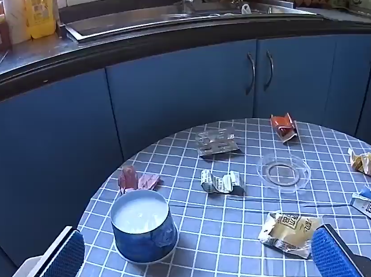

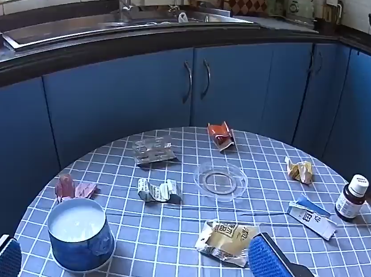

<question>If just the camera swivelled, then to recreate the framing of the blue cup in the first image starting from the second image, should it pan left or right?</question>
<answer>Left.</answer>
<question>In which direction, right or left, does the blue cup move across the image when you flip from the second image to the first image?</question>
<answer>Right.</answer>
